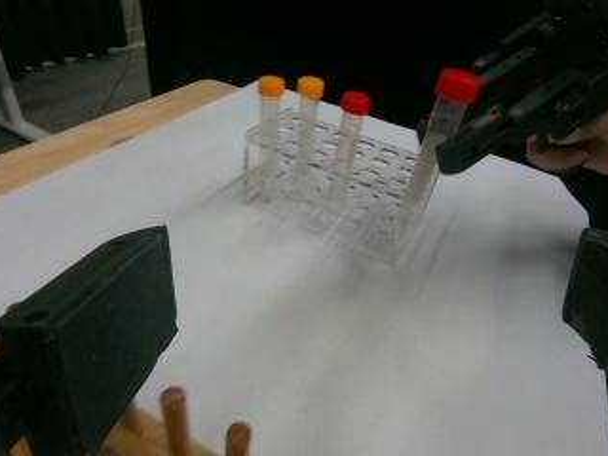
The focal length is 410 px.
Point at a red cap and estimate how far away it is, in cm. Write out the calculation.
Pixel: (456, 88)
Endpoints: (440, 79), (478, 91)
Size in pixels = √((478 − 440)² + (91 − 79)²) = 40 px
Actual size ≈ 2.0 cm
Depth = focal length × actual size / size in pixels = 410 × 2.0 / 40 = 20.5 cm
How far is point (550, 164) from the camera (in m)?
0.29
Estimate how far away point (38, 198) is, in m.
0.36
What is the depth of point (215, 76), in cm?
148.8
